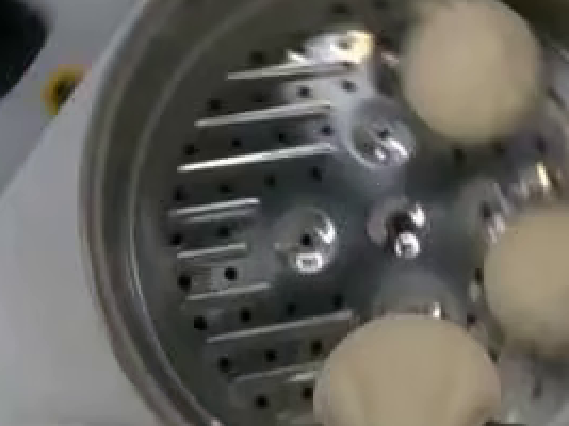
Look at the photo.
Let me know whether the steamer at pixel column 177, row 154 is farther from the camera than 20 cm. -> Yep.
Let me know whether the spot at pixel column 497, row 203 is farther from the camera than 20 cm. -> Yep.
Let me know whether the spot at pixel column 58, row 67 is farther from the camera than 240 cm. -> Nope.
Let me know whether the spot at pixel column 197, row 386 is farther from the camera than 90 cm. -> Nope.
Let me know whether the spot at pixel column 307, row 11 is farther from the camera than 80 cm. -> Nope.
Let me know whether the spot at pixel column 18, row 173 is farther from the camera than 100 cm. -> Nope.
